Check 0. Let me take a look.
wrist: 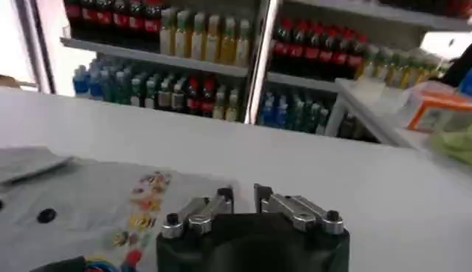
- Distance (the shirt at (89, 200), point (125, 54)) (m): 1.07
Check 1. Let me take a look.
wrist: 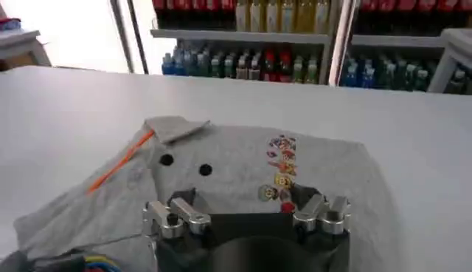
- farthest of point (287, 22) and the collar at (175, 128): point (287, 22)
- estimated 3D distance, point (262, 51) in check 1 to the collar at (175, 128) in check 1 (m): 1.18
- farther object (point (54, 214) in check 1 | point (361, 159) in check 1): point (361, 159) in check 1
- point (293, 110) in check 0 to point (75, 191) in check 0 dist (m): 1.11
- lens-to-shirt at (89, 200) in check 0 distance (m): 0.27
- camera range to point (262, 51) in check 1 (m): 1.38
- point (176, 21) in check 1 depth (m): 1.25
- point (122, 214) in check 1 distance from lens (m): 0.23
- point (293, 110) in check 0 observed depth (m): 1.26
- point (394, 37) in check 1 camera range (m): 1.02
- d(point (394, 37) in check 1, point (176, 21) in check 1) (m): 1.02
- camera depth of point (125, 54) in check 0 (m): 1.16
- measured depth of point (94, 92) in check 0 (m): 1.25
